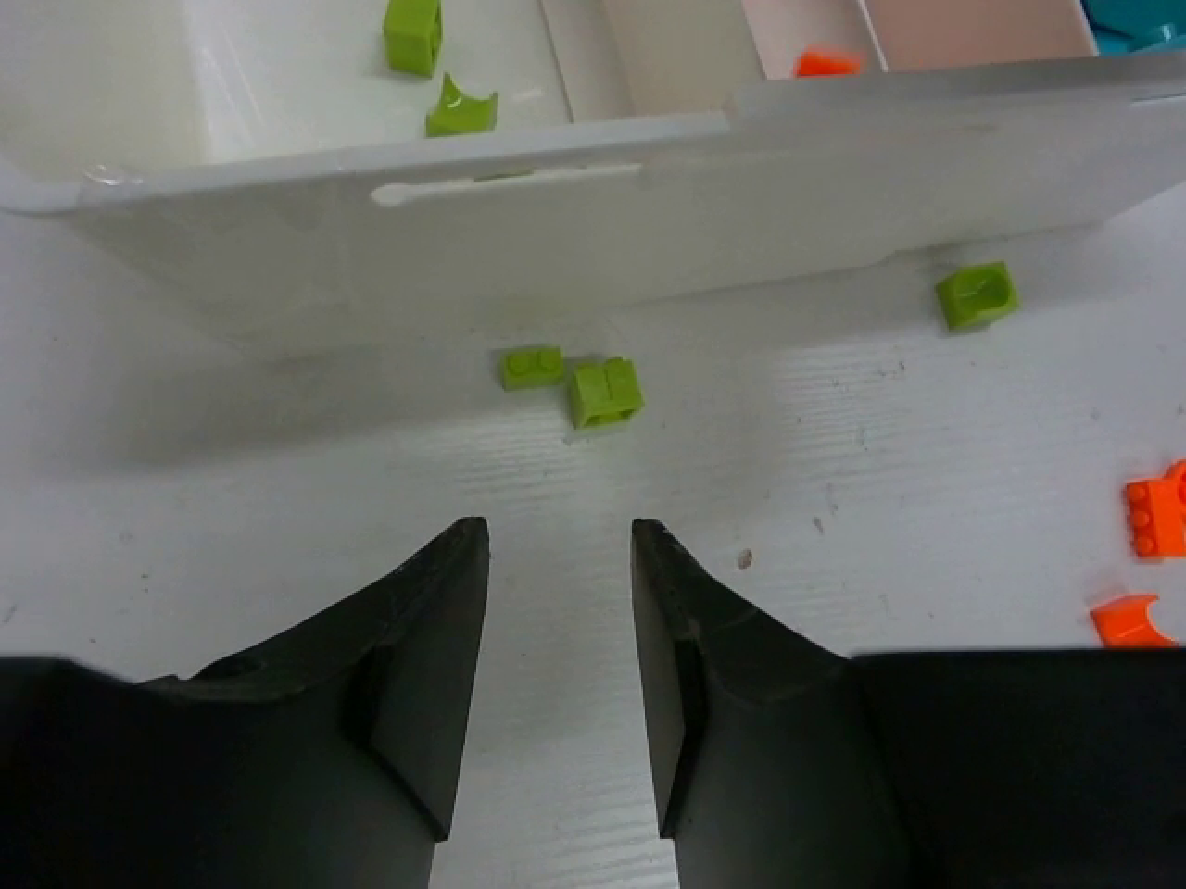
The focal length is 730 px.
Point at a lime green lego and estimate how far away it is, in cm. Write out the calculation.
Pixel: (977, 295)
Endpoints: (968, 267), (987, 323)
Size in the image = sqrt((987 - 968)^2 + (323 - 267)^2) = 59 px
Physical size: about 1.8 cm
Depth = focal length * physical size / size in the image = 730 * 1.8 / 59 = 22.3 cm
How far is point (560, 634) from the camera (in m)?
0.188
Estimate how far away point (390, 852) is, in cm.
8.0
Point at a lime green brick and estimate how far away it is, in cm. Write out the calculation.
Pixel: (606, 397)
Endpoints: (572, 398), (637, 385)
Size in the image = sqrt((637 - 572)^2 + (398 - 385)^2) = 66 px
Physical size: about 1.7 cm
Depth = focal length * physical size / size in the image = 730 * 1.7 / 66 = 18.8 cm
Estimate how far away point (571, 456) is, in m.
0.198
